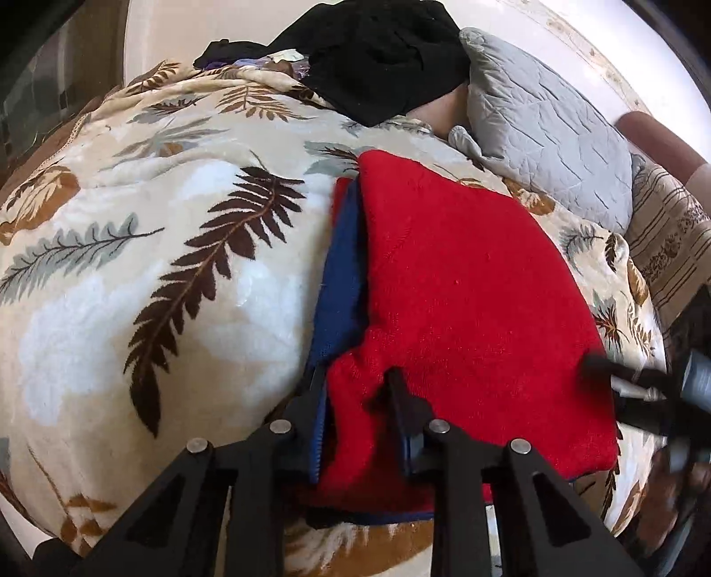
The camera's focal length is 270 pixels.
Where along the depth axis is the point at (141, 448), counting from the camera, in inches?
Answer:
3.2 inches
Depth of the point at (535, 114) minus depth of the point at (497, 336), in inches?
Answer:
7.9 inches
Which of the point at (303, 132) or the point at (184, 282) is the shorter distance from the camera?
Answer:
the point at (184, 282)
What's the camera's distance to the point at (335, 131), in inches?
Answer:
12.4 inches
what is distance of the point at (406, 135) to the camera
Report lengths in inches.
Answer:
14.9 inches
Calculate the distance from the point at (535, 114) to the point at (497, 336). Report lengths in inches.
Answer:
19.8 inches
